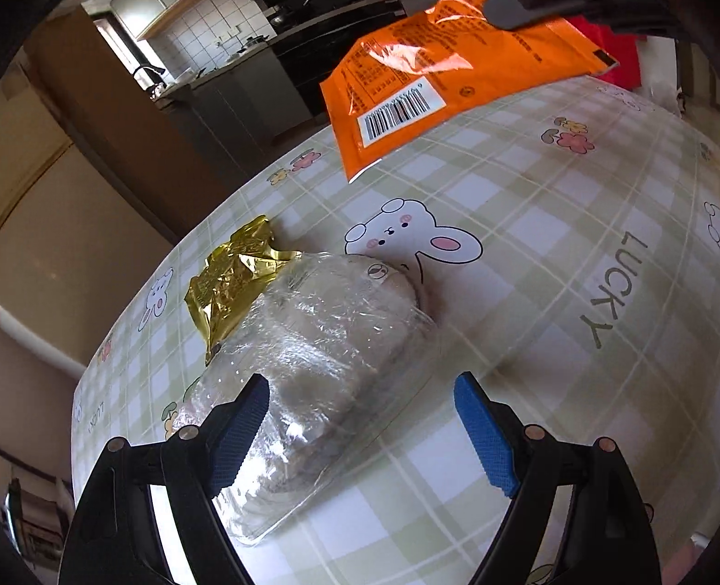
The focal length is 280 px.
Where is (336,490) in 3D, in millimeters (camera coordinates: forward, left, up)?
(117, 12, -100)

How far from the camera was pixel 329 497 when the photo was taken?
0.379 ft

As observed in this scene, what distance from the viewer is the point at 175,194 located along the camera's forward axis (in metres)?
0.726

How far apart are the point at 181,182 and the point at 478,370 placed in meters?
0.996

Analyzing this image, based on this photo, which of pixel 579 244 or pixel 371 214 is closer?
pixel 579 244

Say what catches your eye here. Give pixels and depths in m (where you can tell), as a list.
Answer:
- gold foil wrapper (233, 279): 0.207 m
- crumpled clear plastic tray (315, 361)
- tablecloth (544, 251): 0.143 m

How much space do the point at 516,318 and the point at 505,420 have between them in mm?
75

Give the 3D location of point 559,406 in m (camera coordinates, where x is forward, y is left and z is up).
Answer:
(0.099, -0.092, -0.052)

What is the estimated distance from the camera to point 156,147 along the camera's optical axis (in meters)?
0.646

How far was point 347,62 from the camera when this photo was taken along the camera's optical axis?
112 millimetres

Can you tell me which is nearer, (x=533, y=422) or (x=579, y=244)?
(x=533, y=422)

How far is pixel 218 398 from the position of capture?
143mm

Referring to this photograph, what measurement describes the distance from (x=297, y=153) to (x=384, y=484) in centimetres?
39.8

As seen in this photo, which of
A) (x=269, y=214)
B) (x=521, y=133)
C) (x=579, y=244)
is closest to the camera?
(x=579, y=244)

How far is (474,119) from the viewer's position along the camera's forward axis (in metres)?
0.252

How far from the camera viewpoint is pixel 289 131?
5.903 feet

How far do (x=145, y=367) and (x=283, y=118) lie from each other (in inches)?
79.54

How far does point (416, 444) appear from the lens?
117mm
